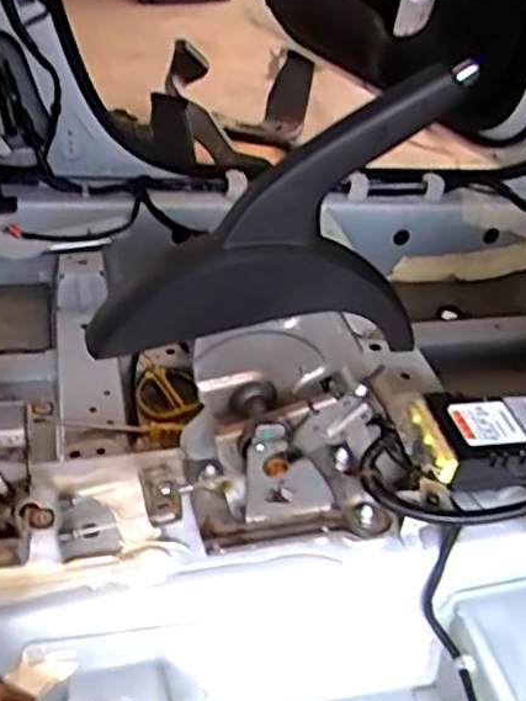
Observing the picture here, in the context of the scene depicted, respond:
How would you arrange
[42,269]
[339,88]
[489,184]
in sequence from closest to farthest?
[42,269] < [489,184] < [339,88]

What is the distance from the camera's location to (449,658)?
2.086 feet

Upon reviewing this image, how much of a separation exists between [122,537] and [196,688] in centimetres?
14.8

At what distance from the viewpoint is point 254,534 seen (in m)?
0.620

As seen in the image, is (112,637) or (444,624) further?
(444,624)

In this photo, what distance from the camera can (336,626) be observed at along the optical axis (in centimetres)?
65.2

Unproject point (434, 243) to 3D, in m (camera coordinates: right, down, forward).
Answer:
(0.310, -0.191, 1.382)

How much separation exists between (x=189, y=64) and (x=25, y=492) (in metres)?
2.114

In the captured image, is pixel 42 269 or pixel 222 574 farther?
pixel 42 269

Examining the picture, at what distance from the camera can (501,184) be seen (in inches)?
52.76

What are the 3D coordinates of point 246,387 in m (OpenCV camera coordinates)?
(-0.014, 0.033, 0.648)

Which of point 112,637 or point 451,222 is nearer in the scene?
point 112,637

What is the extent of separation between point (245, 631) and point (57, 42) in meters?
0.834

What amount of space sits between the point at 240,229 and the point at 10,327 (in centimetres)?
64.5

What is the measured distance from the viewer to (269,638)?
2.094ft

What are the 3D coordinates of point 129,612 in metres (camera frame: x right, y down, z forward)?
(-0.112, 0.220, 0.593)

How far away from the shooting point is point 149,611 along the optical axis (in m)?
0.597

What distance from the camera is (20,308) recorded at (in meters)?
1.124

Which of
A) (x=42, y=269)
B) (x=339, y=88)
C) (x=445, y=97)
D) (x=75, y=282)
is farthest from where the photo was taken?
(x=339, y=88)

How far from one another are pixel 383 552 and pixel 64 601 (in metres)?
0.277

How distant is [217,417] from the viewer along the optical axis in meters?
0.673

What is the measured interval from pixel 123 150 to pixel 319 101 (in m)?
1.470

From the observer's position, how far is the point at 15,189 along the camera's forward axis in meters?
1.152
